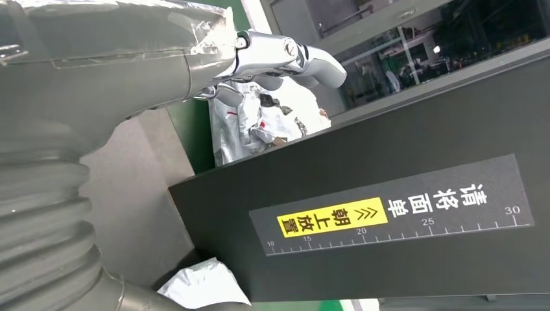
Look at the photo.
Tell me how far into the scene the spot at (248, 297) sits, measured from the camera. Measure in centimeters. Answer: 27.7 centimeters.
